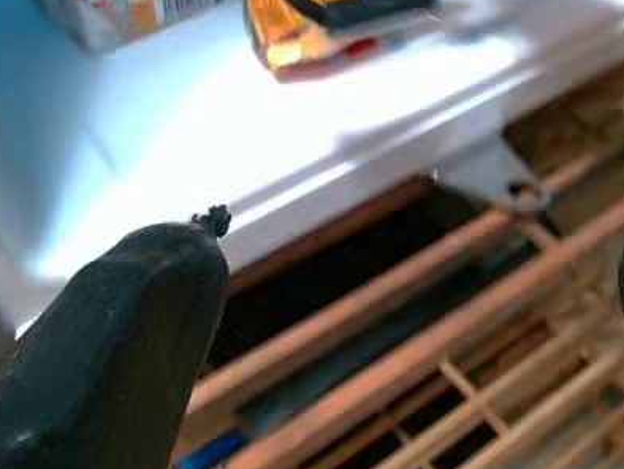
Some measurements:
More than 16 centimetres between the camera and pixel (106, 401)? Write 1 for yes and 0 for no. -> 0
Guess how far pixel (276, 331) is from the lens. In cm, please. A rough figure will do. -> Depth: 24 centimetres.
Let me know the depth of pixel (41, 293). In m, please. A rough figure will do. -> It's about 0.20 metres away.
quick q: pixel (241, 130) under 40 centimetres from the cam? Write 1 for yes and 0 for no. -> 1
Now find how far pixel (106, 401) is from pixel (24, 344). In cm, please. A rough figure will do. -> Close to 1 centimetre.
